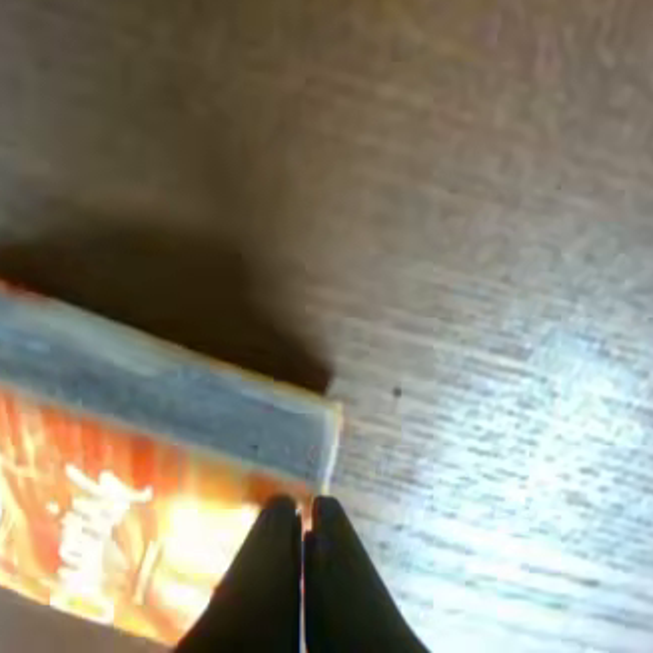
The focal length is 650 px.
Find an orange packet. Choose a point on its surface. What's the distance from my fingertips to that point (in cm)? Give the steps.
Where the fingertips would meet: pixel (298, 529), depth ≈ 9.5 cm
Orange packet: pixel (80, 454), depth ≈ 10.3 cm
Forward = object depth − fingertip depth = 10.3 − 9.5 = 0.8 cm
Right of the fingertips ≈ -3.5 cm
Down from the fingertips ≈ -0.9 cm
Total distance = √(forward² + right² + down²) = √(0.8² + (-3.5)² + (-0.9)²) = 3.7 cm
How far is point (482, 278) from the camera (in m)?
0.113
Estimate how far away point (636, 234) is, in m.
0.107
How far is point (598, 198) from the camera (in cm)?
10.5
